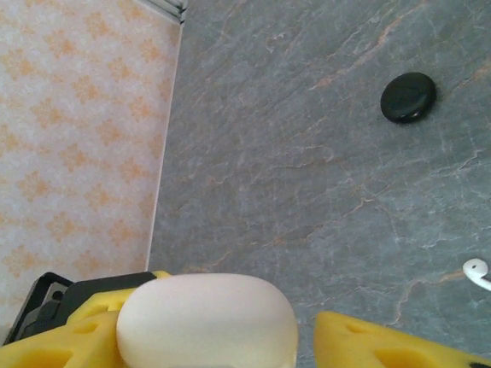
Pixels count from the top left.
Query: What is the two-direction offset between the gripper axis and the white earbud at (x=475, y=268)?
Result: right 203 mm / down 91 mm
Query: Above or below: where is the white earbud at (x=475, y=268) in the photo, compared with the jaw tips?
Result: above
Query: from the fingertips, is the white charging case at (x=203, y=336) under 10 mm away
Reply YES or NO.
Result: NO
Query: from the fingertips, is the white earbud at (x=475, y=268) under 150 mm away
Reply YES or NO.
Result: NO
